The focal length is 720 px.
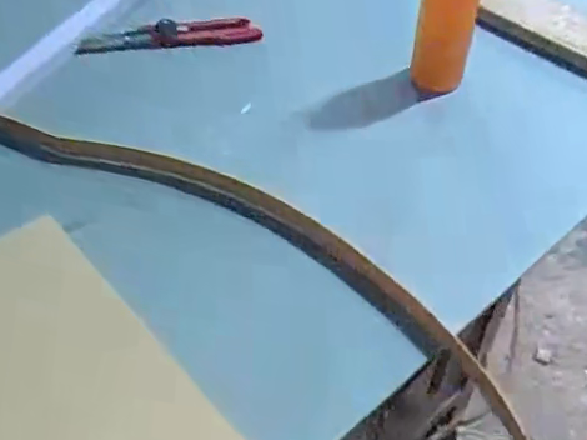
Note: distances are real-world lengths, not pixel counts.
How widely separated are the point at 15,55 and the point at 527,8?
0.880 meters

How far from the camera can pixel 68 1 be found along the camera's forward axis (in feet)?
3.949

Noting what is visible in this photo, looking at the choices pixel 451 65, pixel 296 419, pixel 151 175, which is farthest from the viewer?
pixel 451 65

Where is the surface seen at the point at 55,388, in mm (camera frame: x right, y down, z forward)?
(-223, 158, 679)

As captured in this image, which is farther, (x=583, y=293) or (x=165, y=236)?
(x=583, y=293)

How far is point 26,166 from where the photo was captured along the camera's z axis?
679mm

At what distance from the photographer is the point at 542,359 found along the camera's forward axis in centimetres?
149.9

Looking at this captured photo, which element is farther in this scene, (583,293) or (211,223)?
(583,293)

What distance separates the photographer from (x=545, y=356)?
1.500 m

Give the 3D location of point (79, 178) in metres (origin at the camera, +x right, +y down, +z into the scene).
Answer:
(-0.198, -0.039, 0.673)

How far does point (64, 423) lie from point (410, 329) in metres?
0.345

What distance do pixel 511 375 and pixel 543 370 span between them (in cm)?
6.9

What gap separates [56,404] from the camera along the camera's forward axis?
67.8 centimetres

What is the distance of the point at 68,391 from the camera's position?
2.233 feet

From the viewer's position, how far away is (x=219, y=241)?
0.634m

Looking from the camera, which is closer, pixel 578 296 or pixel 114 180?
pixel 114 180

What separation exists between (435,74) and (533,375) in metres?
0.878

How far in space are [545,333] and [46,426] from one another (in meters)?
1.159

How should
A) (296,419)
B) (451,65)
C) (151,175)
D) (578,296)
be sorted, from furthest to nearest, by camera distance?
1. (578,296)
2. (451,65)
3. (151,175)
4. (296,419)

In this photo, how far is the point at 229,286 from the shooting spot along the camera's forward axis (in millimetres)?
637

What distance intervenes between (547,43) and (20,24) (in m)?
0.864

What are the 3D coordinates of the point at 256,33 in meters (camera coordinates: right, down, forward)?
(-0.041, -0.210, 0.818)

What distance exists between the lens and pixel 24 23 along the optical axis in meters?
1.231
